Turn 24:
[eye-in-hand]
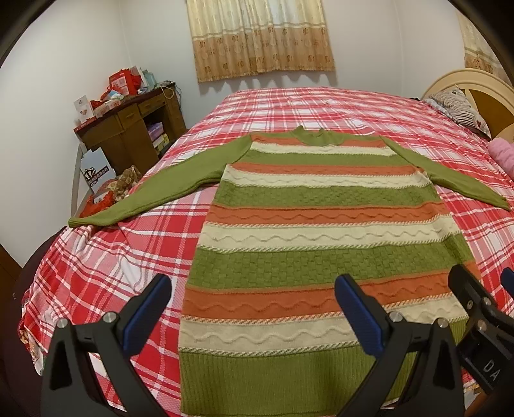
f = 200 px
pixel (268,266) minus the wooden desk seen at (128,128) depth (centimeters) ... -99
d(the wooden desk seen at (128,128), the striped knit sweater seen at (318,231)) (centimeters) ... 158
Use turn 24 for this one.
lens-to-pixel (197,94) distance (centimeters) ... 187
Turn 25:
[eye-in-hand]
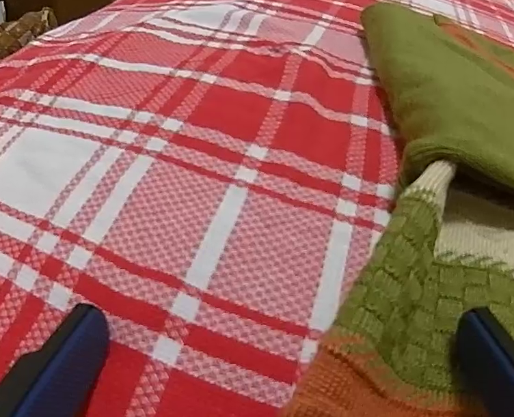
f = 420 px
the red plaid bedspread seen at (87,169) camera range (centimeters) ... 14
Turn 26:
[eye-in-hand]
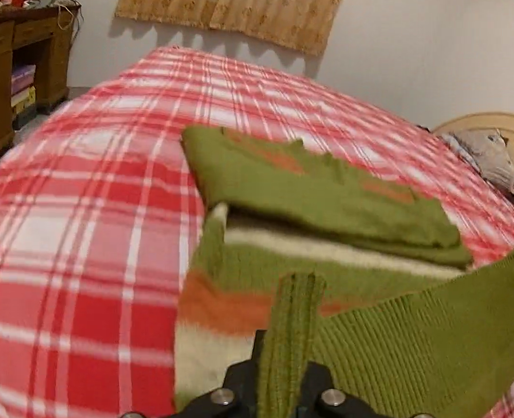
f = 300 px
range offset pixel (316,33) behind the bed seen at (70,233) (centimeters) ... 161
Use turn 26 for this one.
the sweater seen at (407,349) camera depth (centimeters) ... 14
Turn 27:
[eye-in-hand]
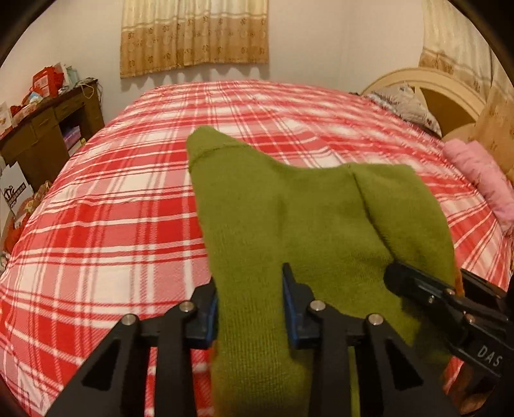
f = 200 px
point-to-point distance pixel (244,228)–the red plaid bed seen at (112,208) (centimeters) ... 20
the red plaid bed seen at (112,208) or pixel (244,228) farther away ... red plaid bed seen at (112,208)
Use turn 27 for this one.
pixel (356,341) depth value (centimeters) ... 6
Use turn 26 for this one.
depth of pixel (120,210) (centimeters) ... 22
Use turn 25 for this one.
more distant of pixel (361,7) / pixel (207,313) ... pixel (361,7)
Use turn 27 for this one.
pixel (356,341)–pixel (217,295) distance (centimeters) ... 7
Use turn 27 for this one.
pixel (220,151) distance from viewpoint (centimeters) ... 14
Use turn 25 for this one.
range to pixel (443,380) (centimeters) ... 9
